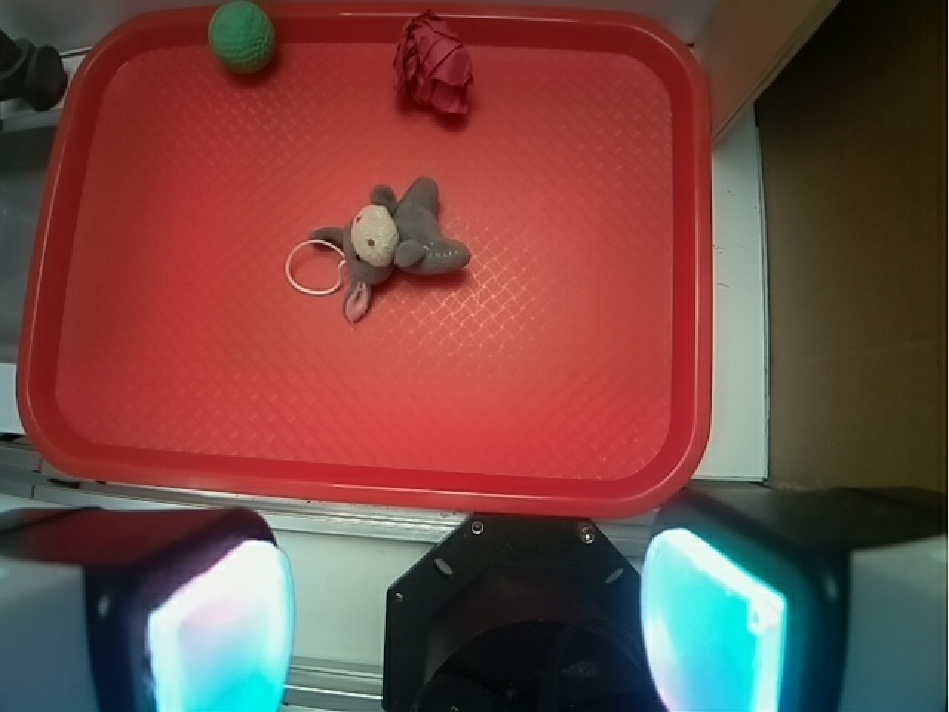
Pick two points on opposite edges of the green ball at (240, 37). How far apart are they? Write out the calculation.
Actual size ≈ 4.1 cm
Edges: (208, 37), (275, 37)
Size in pixels = 275 − 208 = 67 px
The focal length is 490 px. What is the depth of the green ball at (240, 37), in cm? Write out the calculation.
Distance from the camera = focal length × actual size ÷ size in pixels = 490 × 4.1 ÷ 67 = 30.0 cm
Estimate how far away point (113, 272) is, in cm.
31.1
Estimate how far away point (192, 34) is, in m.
0.316
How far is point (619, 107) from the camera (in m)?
0.311
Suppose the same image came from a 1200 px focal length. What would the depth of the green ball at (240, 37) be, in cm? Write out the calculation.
Distance from the camera = focal length × actual size ÷ size in pixels = 1200 × 4.1 ÷ 67 = 73.4 cm
